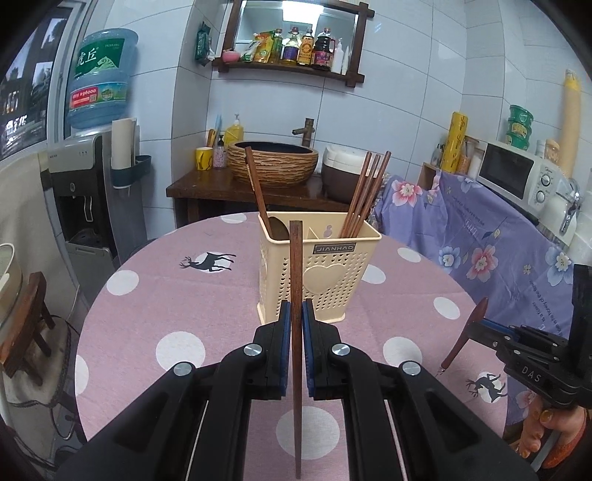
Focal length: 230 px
What's the camera depth reading for the spot at pixel [218, 128]?

103.5 cm

What's the camera depth reading for the spot at pixel [470, 238]?

79.1 cm

What's the camera depth reading for the spot at pixel [386, 369]?

6.8 cm

What's the camera depth reading for the spot at pixel [200, 81]?

79.1 cm

What's the camera depth reading for the spot at pixel [437, 366]?

27.5 cm

What's the camera depth reading for the spot at pixel [470, 209]?

80.8 cm

